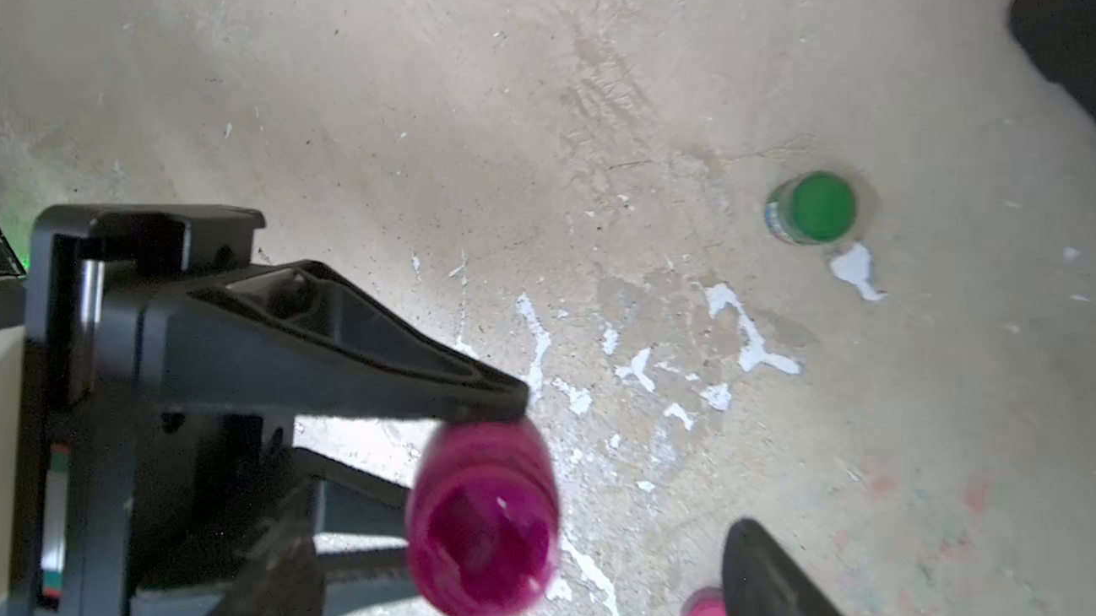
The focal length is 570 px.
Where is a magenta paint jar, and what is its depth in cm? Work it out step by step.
Position in the image: (480, 512)
Opposite edges: (406, 527), (559, 519)
Apparent size = sqrt((559 - 406)^2 + (527 - 519)^2) = 153 px
True size: about 2.9 cm
Distance = focal length * true size / apparent size = 570 * 2.9 / 153 = 10.8 cm
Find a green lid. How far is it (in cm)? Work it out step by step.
Position in the image: (818, 209)
Opposite edges: (793, 189), (852, 224)
Apparent size = sqrt((852 - 793)^2 + (224 - 189)^2) = 69 px
True size: about 3.2 cm
Distance = focal length * true size / apparent size = 570 * 3.2 / 69 = 26.4 cm
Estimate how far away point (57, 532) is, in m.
0.116
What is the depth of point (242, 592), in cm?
7.7
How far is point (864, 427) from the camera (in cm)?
30.1
